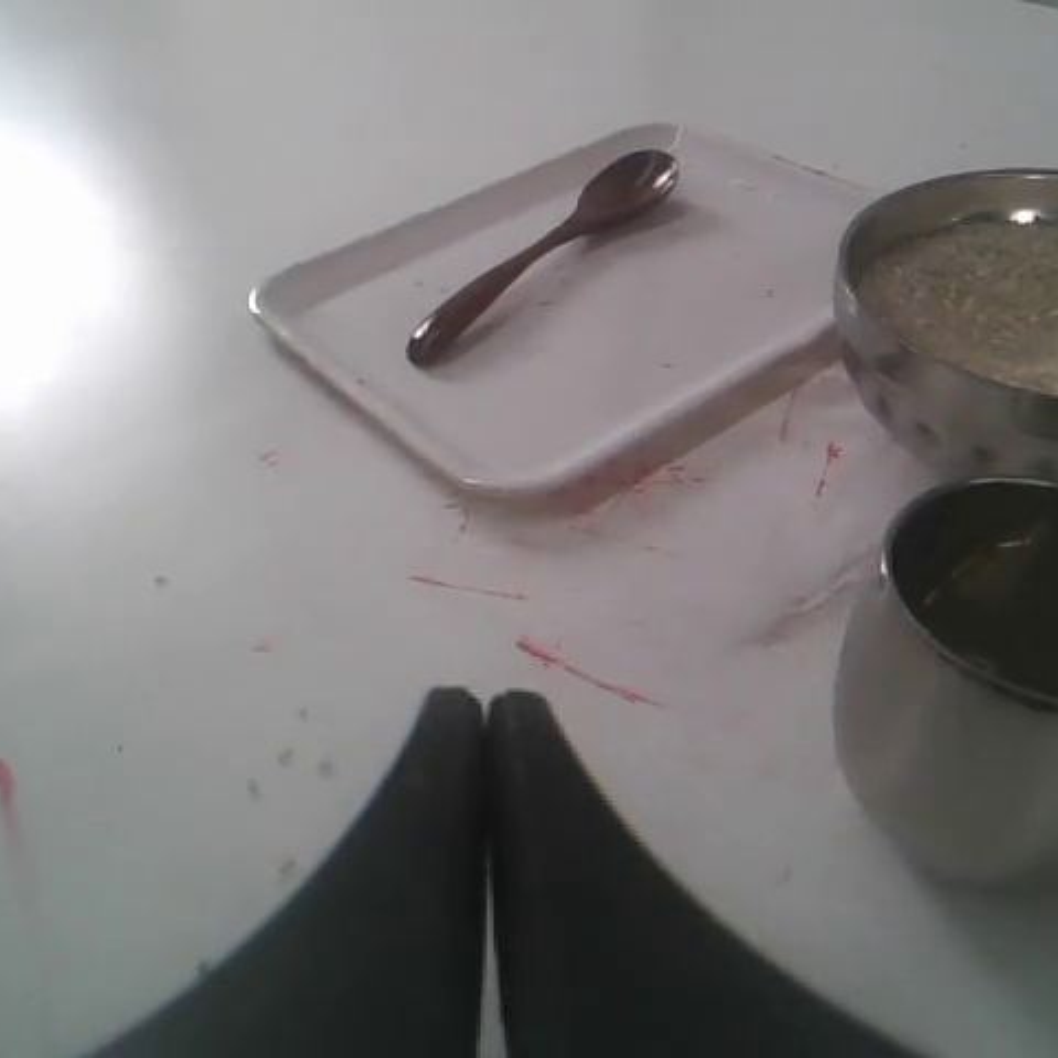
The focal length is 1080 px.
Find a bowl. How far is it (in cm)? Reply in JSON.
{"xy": [1008, 684], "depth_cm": 20.7}
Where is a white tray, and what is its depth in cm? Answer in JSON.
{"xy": [635, 325], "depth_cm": 44.6}
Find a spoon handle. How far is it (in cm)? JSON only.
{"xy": [435, 336], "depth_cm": 43.1}
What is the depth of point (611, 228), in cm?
50.6
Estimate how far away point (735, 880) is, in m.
0.258
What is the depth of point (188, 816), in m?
0.278
